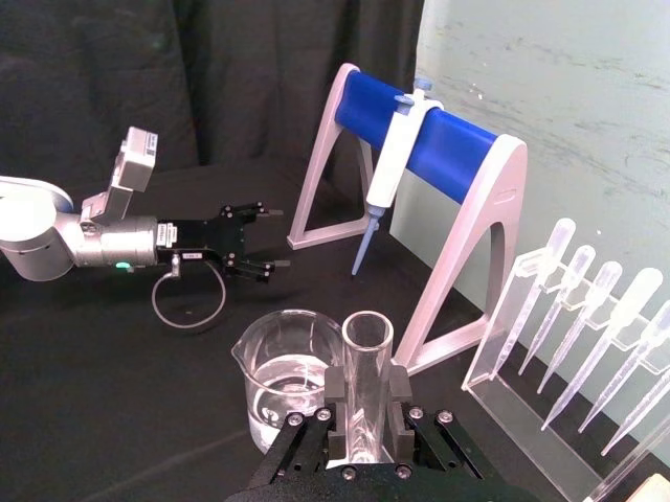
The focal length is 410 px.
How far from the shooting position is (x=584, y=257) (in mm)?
321

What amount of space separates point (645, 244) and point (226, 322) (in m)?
0.639

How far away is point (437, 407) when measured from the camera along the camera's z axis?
0.451 m

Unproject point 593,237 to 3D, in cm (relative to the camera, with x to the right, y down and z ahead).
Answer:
(44.3, -2.4, 70.0)

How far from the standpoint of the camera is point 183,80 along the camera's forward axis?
0.756 metres

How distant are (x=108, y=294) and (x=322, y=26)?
0.637 metres

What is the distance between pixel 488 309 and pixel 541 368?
0.094 meters

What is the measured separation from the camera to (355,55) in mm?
857

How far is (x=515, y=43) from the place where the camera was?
2.409ft

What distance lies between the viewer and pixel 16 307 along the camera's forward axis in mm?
513

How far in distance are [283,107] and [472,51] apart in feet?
1.320

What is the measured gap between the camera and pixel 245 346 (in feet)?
1.171

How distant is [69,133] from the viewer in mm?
724

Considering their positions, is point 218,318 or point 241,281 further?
point 241,281

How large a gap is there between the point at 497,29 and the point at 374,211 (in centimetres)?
53.2

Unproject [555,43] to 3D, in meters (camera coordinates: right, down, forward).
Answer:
(0.366, -0.345, 0.675)

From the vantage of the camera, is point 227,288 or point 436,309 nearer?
point 436,309

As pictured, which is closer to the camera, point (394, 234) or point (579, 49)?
point (579, 49)

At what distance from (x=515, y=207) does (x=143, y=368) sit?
430mm

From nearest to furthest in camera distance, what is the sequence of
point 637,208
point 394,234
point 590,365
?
point 590,365 → point 637,208 → point 394,234

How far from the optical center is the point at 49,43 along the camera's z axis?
2.101ft

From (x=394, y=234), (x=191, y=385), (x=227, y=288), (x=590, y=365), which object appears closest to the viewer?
(x=590, y=365)

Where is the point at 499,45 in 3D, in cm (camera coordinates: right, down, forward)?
(30.9, -38.5, 76.1)
